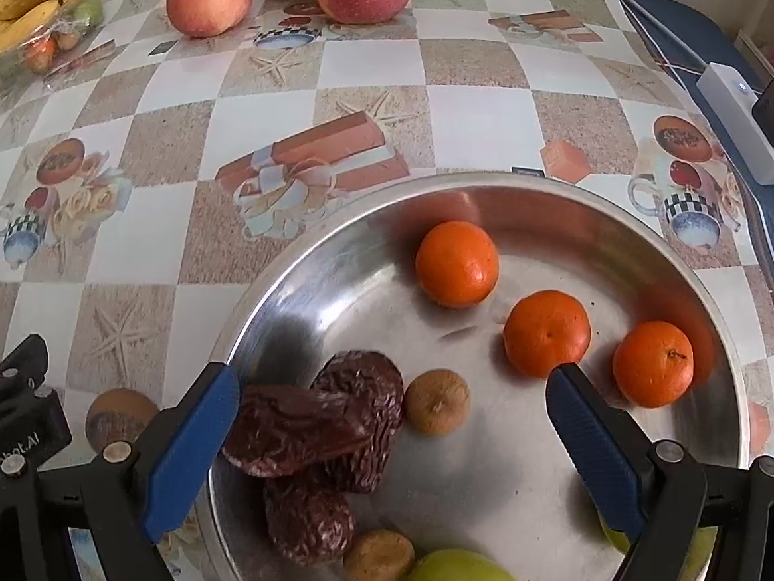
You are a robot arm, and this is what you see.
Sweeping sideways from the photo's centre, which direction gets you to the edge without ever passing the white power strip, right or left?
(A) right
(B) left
B

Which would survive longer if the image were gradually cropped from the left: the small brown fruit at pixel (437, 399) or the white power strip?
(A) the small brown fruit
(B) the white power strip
B

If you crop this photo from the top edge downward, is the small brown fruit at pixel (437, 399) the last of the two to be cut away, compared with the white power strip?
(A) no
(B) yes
B

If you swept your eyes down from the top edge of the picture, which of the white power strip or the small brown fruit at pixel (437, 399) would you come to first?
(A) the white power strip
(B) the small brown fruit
A

